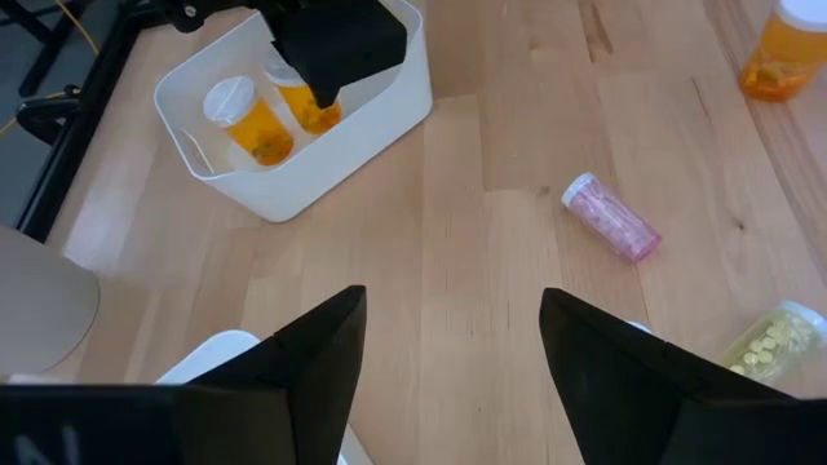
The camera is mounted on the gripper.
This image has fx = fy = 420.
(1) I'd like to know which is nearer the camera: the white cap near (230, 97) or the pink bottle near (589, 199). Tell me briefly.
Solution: Should be the pink bottle.
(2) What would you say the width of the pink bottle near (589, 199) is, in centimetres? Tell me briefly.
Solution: Looks like 2.2 centimeters.
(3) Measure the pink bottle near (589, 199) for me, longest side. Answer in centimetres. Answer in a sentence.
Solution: I'd say 6.3 centimeters.
